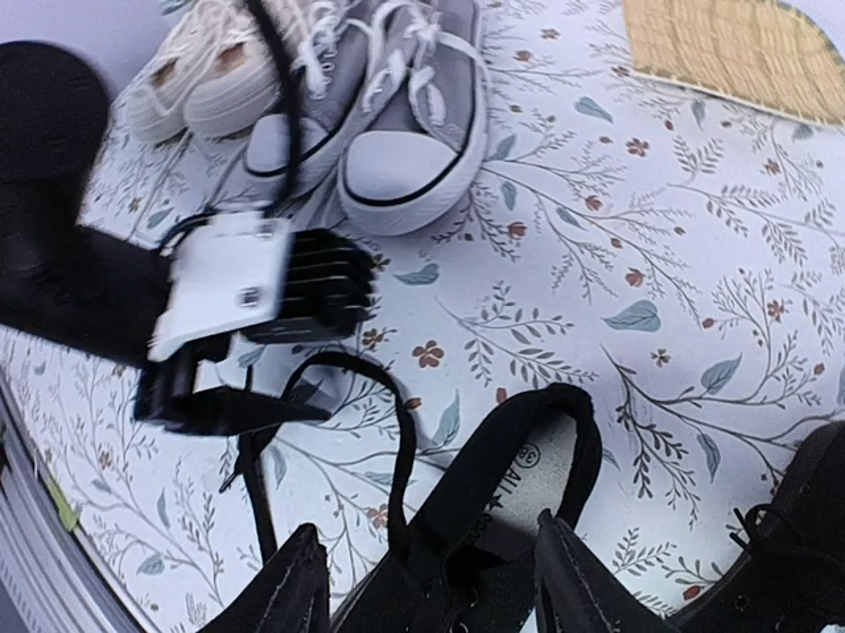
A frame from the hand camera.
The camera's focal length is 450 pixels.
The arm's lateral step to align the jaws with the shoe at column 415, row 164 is 0.2 inches to the left.
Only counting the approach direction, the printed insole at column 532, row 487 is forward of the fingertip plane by 3.1 inches.
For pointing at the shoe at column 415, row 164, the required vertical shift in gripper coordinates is up.
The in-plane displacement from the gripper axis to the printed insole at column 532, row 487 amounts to 1.9 inches to the right and 2.7 inches down.
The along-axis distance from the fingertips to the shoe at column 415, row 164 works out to 7.9 inches.
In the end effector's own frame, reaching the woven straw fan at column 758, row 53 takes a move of 11.4 inches to the right, 7.0 inches up and 10.9 inches forward.
